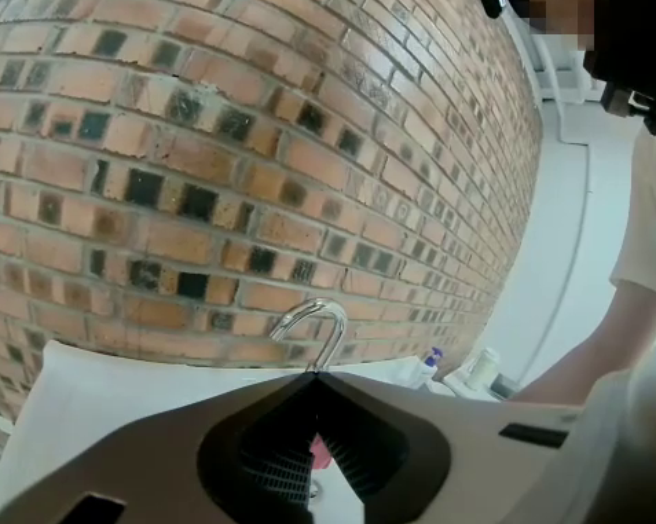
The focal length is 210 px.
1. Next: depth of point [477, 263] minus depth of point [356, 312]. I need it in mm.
285 millimetres
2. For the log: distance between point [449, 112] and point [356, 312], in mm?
568 millimetres
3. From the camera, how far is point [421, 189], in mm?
458 millimetres
